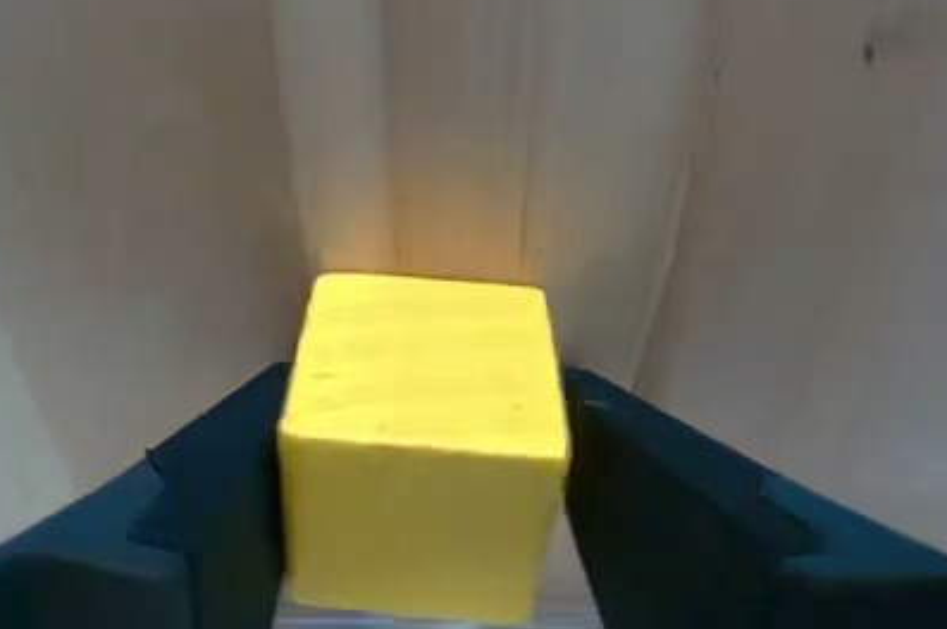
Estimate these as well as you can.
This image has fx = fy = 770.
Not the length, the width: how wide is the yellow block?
0.028 m

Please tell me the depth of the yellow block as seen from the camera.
0.075 m

